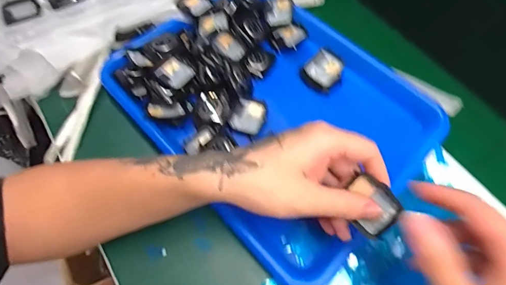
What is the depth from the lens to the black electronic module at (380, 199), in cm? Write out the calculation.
Edges: (350, 181), (389, 227)
Physical span parallel to the image plane ≈ 4.6 cm
Span in pixels = √((389 − 350)² + (227 − 181)²) = 60 px
Focal length ≈ 350 px
Depth = focal length × physical span ÷ span in pixels = 350 × 4.6 ÷ 60 = 26.8 cm
